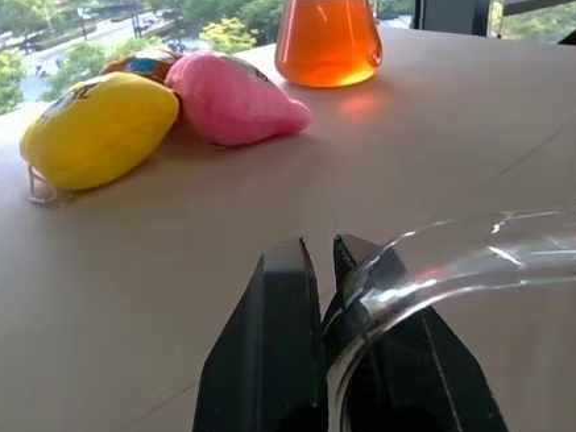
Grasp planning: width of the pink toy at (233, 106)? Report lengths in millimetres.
56 millimetres.
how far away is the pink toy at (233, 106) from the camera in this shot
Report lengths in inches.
13 inches.
